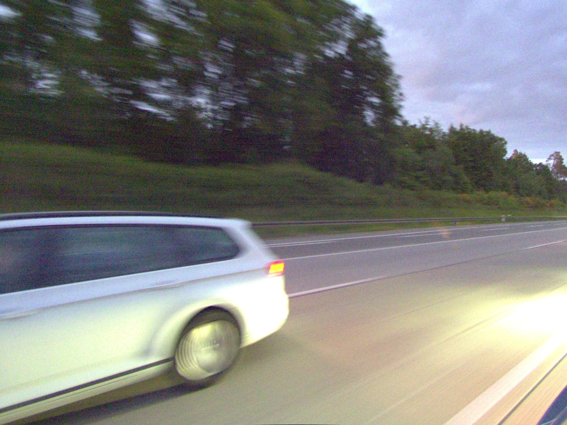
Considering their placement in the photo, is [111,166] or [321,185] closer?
[111,166]

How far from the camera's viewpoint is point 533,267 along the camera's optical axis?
358 inches

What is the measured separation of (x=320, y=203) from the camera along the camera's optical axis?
98.7 ft

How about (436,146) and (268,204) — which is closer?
(268,204)

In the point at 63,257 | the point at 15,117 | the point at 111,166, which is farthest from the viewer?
the point at 15,117

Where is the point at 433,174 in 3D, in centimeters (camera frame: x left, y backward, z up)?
(-2685, -6165, 648)

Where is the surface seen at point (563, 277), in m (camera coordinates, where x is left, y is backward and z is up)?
(-6.28, -7.64, -1.41)

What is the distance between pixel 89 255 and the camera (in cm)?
266

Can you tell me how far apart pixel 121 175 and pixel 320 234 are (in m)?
12.1

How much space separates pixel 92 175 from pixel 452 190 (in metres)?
50.4

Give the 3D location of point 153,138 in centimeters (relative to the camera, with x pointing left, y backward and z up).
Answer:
(1076, -2968, 595)

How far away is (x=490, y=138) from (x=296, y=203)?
68088 mm

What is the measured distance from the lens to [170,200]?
21715 mm

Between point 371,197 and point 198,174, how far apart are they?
62.9 feet

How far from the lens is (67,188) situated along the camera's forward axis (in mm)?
17857

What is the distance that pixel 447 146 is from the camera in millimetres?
63533

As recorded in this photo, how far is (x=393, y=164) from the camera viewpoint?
48.9 meters

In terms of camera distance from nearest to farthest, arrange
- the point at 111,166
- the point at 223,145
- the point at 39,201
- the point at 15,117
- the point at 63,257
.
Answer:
the point at 63,257 < the point at 39,201 < the point at 111,166 < the point at 15,117 < the point at 223,145

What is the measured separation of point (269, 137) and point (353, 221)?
1355 cm

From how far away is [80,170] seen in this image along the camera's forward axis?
18.8 meters

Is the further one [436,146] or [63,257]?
[436,146]

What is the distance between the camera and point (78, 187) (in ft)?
60.2

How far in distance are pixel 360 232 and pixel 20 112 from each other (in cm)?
2195
